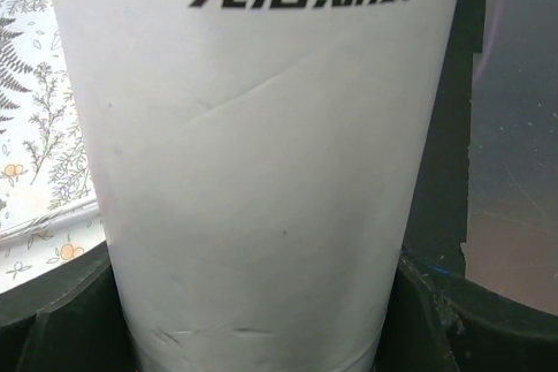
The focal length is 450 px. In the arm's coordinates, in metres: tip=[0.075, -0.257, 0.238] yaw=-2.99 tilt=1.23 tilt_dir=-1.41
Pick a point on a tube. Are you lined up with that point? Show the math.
Tube: at (270, 126)
Going straight down, the gripper lands at: (257, 231)
Error right in the image: about 0.004 m
Error up in the image: about -0.009 m (as if seen from straight overhead; perspective puts the point's pixel above the landing spot)
Image right, in the arm's axes = (cos(yaw), sin(yaw)) = (cos(-2.99), sin(-2.99)) = (-0.989, -0.151)
Image up, in the arm's axes = (-sin(yaw), cos(yaw)) = (0.151, -0.989)
Move = error right * image right + error up * image up = 0.004 * (-0.989, -0.151) + (-0.009) * (0.151, -0.989) = (-0.005, 0.008) m
Goal = tip + move = (0.075, -0.257) + (-0.005, 0.008) = (0.070, -0.249) m
Length of the move = sqrt((-0.005)^2 + 0.008^2) = 0.009 m
Lined up (within 0.02 m)? 0.009 < 0.02, so yes
